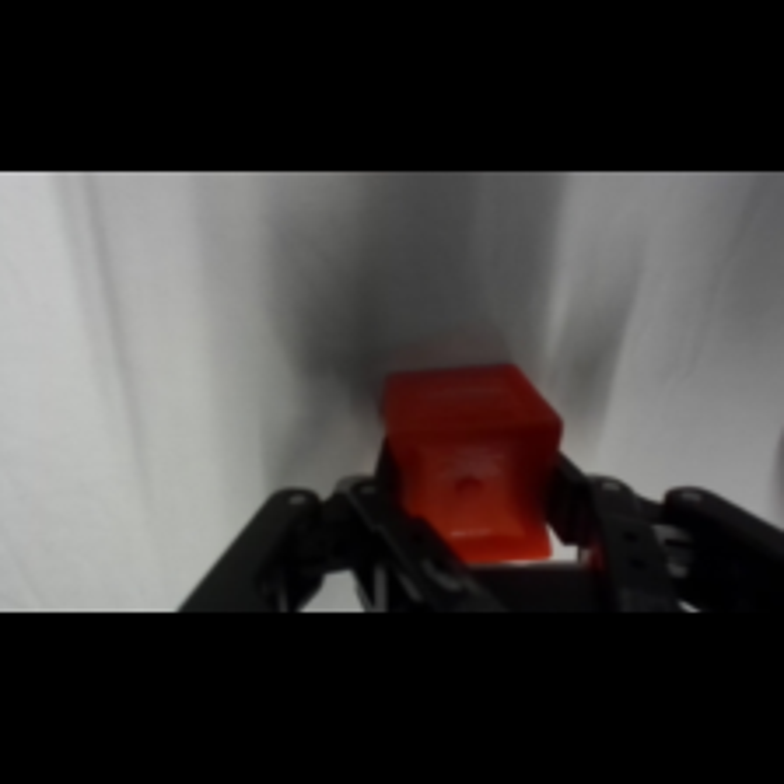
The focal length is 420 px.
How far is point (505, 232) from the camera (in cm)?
15.4
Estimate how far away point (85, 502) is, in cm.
20.2
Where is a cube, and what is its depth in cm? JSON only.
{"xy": [467, 460], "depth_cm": 12.8}
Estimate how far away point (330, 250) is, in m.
0.16
